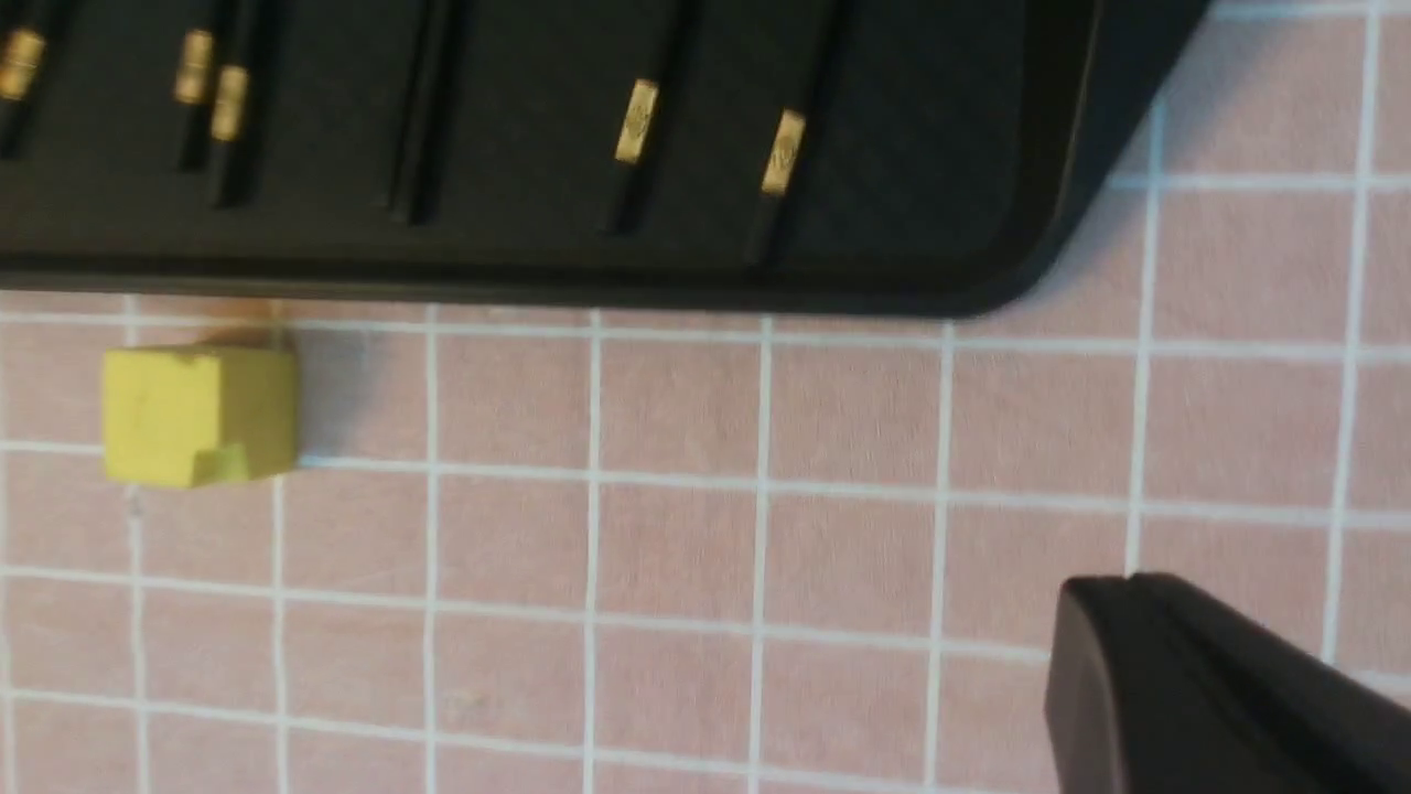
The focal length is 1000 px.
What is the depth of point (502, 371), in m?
0.30
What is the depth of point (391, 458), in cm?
30.9
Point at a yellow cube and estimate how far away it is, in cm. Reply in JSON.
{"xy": [198, 414], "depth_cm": 28.2}
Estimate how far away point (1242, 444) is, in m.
0.27
